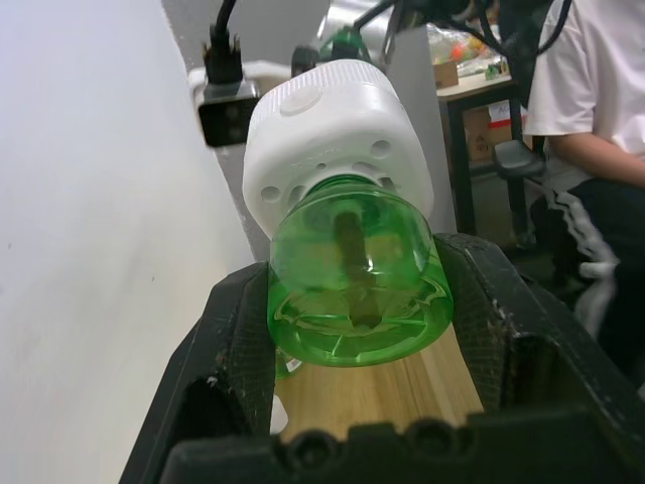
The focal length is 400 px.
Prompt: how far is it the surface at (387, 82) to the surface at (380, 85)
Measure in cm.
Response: Straight line: 1.1 cm.

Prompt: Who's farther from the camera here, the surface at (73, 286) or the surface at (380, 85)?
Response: The surface at (73, 286) is the farther one.

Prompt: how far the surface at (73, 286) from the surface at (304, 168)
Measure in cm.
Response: Approximately 32.7 cm.

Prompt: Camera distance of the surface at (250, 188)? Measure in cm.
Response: Estimated at 11.4 cm.

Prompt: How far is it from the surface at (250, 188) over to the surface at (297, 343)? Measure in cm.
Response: About 4.8 cm.

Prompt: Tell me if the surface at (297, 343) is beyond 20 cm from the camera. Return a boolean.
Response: False

